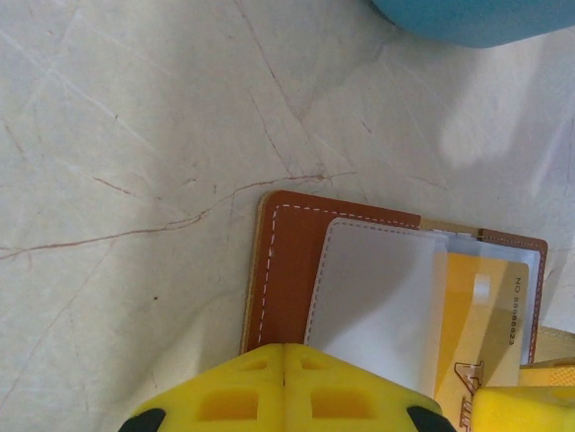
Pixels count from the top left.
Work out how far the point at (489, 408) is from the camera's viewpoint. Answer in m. 0.119 metres
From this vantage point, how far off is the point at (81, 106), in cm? 6.8 centimetres
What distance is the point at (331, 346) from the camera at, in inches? 4.0 inches
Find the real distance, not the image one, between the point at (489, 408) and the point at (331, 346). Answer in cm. 6.0 centimetres
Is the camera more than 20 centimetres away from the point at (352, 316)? nope
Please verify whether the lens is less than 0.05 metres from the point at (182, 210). nope
